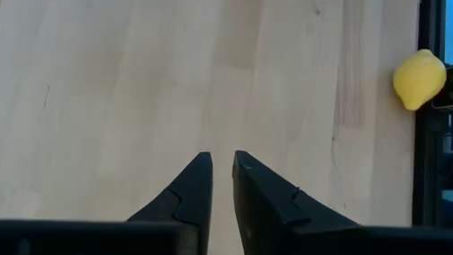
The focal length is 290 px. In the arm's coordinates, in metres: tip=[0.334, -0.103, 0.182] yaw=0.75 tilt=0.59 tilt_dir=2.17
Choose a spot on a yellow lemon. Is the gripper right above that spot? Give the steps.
Yellow lemon: at (419, 77)
Where the gripper would land: (181, 177)
Gap right in the picture ≈ 0.244 m
Gap up in the picture ≈ 0.101 m
Picture right, in the arm's axes = (cos(yaw), sin(yaw)) = (cos(0.75), sin(0.75)) = (0.732, 0.682)
Picture up, in the arm's axes = (-sin(yaw), cos(yaw)) = (-0.682, 0.732)
Move = gap right × picture right + gap up × picture up = 0.244 × (0.732, 0.682) + 0.101 × (-0.682, 0.732) = (0.110, 0.240) m
New position = tip + move = (0.334, -0.103) + (0.110, 0.240) = (0.444, 0.137) m
Length of the move = √(0.110² + 0.240²) = 0.264 m
Lined up (within 0.02 m)? 0.264 ≥ 0.02, so no
